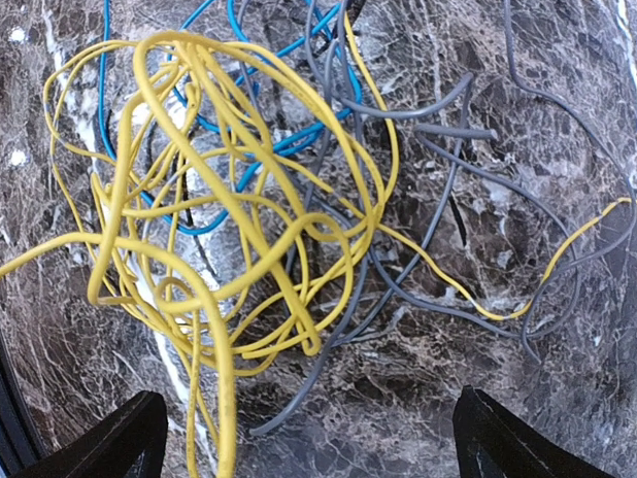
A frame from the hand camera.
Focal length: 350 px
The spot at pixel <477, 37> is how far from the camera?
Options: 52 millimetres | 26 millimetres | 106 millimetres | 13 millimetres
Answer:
106 millimetres
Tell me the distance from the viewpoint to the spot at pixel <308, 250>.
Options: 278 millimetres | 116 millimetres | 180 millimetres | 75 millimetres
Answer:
116 millimetres
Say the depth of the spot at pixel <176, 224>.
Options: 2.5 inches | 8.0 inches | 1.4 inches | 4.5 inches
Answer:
4.5 inches
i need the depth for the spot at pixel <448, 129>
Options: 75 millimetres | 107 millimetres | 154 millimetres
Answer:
107 millimetres
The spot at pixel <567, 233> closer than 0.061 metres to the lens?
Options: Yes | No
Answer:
No
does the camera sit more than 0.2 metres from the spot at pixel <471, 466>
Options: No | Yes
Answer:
No
